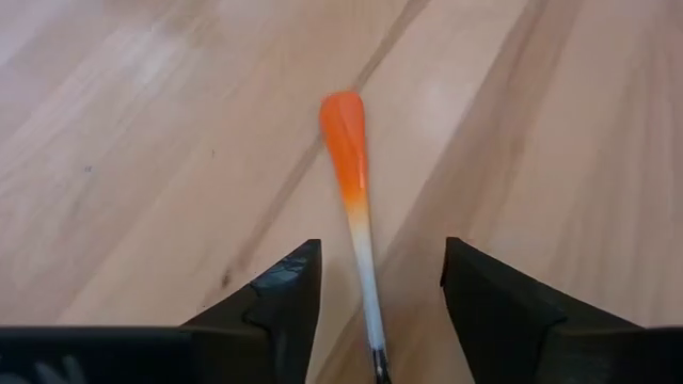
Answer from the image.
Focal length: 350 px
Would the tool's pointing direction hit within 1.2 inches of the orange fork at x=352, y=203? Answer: yes
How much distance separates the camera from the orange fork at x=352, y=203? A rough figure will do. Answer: 5 inches
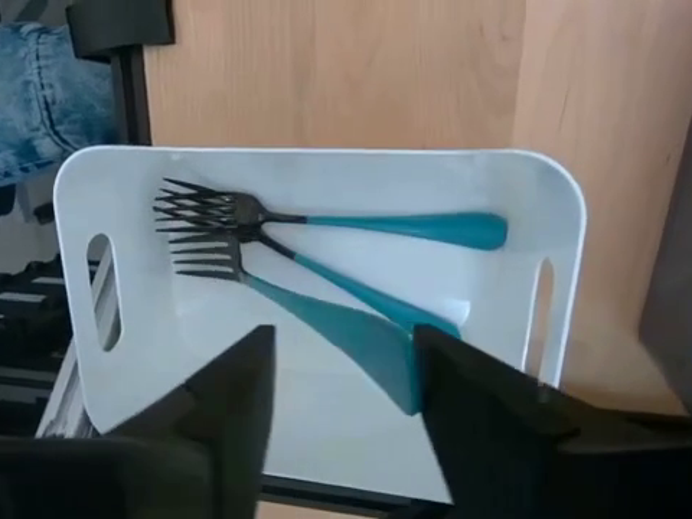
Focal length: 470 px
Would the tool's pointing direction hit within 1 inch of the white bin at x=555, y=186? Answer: no
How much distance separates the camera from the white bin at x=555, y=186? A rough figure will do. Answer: 6 inches
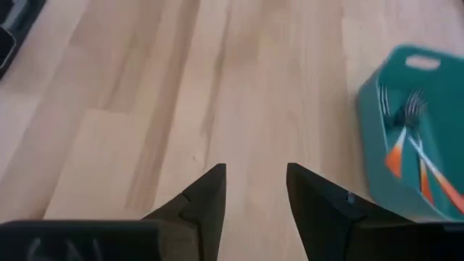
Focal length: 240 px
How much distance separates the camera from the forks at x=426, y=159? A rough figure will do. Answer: 12 inches
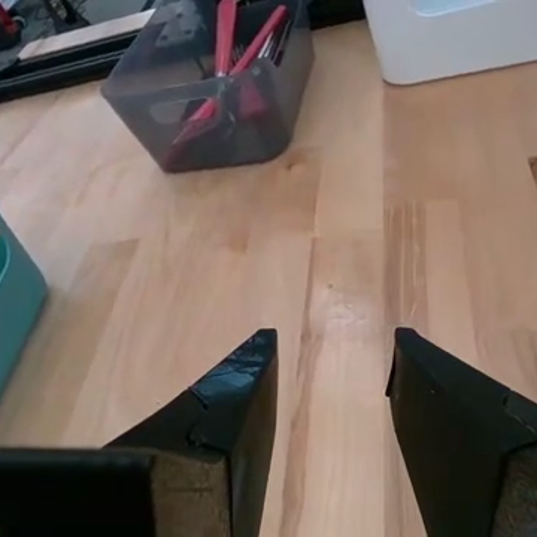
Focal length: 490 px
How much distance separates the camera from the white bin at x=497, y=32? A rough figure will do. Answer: 14 inches
